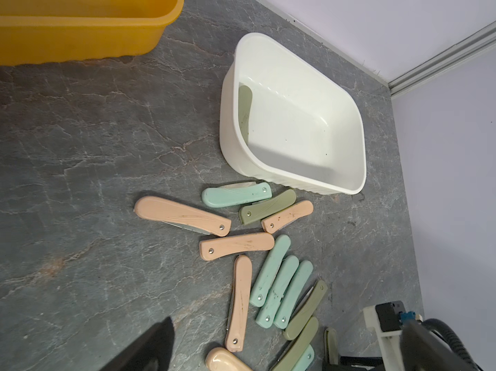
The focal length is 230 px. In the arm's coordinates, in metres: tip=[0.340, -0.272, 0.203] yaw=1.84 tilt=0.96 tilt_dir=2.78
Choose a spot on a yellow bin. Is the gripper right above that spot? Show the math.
Yellow bin: at (116, 30)
Spot straight below the gripper: (160, 297)
Offset right in the picture ≈ -0.072 m
Offset up in the picture ≈ 0.200 m
Picture right, in the arm's axes = (cos(yaw), sin(yaw)) = (cos(1.84), sin(1.84)) = (-0.266, 0.964)
Picture up, in the arm's axes = (-sin(yaw), cos(yaw)) = (-0.964, -0.266)
Move = offset right · picture right + offset up · picture up = -0.072 · (-0.266, 0.964) + 0.200 · (-0.964, -0.266) = (-0.174, -0.123) m
New position = tip + move = (0.340, -0.272) + (-0.174, -0.123) = (0.166, -0.395) m
Distance to move = √((-0.174)² + (-0.123)²) = 0.213 m
Lined up (within 0.02 m)? 0.213 ≥ 0.02, so no
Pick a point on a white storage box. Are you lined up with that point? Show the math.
White storage box: at (303, 148)
Spot straight below the gripper: (160, 297)
Offset right in the picture ≈ 0.196 m
Offset up in the picture ≈ 0.209 m
Picture right, in the arm's axes = (cos(yaw), sin(yaw)) = (cos(1.84), sin(1.84)) = (-0.266, 0.964)
Picture up, in the arm's axes = (-sin(yaw), cos(yaw)) = (-0.964, -0.266)
Move = offset right · picture right + offset up · picture up = 0.196 · (-0.266, 0.964) + 0.209 · (-0.964, -0.266) = (-0.254, 0.133) m
New position = tip + move = (0.340, -0.272) + (-0.254, 0.133) = (0.086, -0.139) m
Distance to move = √((-0.254)² + 0.133²) = 0.287 m
Lined up (within 0.02 m)? 0.287 ≥ 0.02, so no
